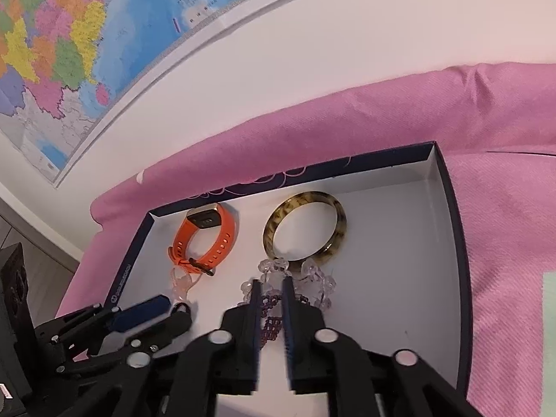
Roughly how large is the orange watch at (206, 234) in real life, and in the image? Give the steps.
Actual span: about 6.3 cm
Opposite edges: (186, 271), (222, 207)
Apparent span = sqrt((222 - 186)^2 + (271 - 207)^2) = 73 px
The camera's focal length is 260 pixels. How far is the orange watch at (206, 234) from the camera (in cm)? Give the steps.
Depth = focal length * actual span / apparent span = 260 * 6.3 / 73 = 22.4 cm
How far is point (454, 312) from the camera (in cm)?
9.7
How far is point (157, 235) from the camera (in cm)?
28.5
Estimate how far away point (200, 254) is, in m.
0.230
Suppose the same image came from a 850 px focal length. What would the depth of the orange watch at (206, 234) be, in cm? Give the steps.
Depth = focal length * actual span / apparent span = 850 * 6.3 / 73 = 73.4 cm
